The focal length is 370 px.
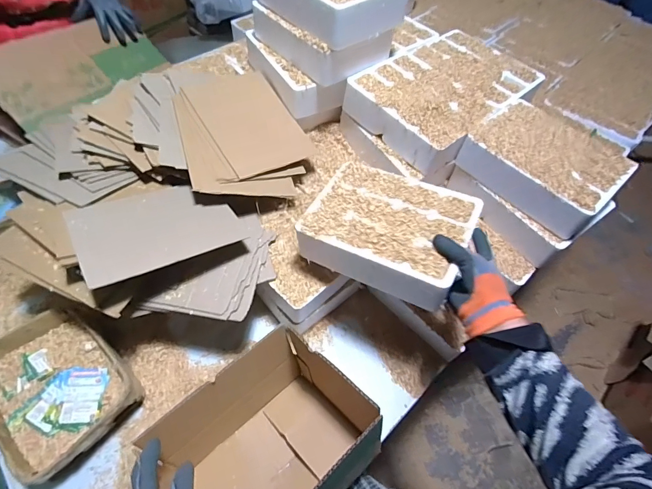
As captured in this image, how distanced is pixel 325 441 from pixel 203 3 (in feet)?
6.647

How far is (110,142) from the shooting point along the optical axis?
25.25 inches

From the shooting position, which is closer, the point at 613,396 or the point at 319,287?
the point at 319,287

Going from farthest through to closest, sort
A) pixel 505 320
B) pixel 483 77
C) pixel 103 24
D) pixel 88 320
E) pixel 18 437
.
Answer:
pixel 103 24, pixel 483 77, pixel 88 320, pixel 18 437, pixel 505 320

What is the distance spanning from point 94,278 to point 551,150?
75.7 cm

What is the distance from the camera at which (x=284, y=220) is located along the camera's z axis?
702mm

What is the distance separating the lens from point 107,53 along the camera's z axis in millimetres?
980

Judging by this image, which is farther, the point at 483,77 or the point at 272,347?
the point at 483,77

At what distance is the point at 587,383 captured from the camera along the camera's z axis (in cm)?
156.0

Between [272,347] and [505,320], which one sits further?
[272,347]

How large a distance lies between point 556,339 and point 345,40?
1648mm

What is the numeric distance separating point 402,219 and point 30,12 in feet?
3.443

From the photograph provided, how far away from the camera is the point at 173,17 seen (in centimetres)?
205.0

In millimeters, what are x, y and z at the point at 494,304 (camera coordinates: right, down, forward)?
(206, 74, 454)

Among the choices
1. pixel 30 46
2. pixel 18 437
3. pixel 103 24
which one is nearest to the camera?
pixel 18 437

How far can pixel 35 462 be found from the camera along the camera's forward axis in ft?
1.762

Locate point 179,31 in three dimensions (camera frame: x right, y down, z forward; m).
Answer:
(-0.861, -1.243, 2.128)

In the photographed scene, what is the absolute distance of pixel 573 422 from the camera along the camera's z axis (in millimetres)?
383

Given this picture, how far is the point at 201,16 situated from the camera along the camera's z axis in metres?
1.879

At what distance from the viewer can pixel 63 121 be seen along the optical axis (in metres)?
0.674

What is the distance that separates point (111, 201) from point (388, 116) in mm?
509

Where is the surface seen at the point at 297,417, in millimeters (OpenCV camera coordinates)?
(-50, 298, 631)

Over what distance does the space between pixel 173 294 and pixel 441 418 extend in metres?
1.207
